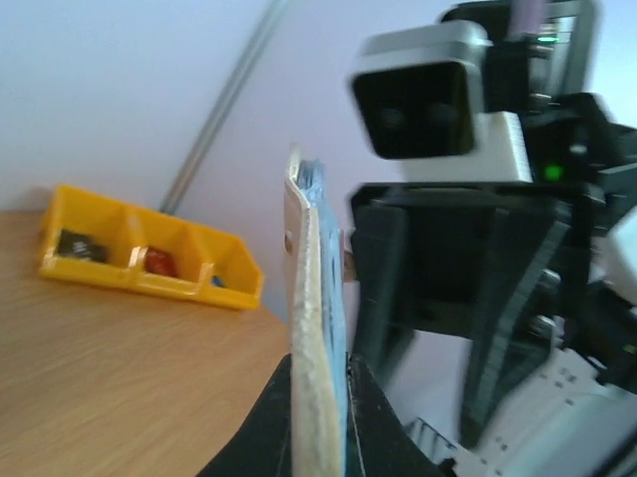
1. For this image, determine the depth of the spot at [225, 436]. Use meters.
0.534 meters
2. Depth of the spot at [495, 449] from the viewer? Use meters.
0.456 meters
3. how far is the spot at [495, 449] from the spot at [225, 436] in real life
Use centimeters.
32.6 centimeters
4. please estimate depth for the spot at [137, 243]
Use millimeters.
643 millimeters
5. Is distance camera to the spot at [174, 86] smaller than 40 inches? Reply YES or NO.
YES
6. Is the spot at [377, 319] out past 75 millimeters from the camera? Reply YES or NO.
YES
